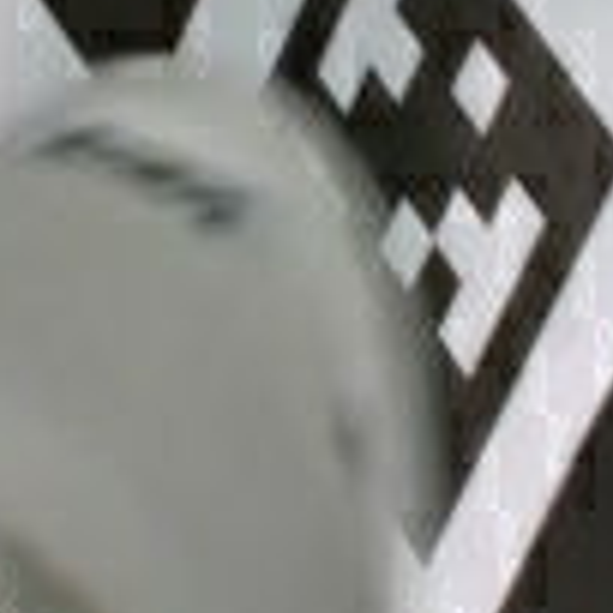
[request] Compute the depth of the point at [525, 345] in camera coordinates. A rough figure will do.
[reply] about 6 inches
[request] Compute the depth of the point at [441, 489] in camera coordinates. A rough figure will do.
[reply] about 6 inches
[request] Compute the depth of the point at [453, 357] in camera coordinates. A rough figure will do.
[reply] about 6 inches
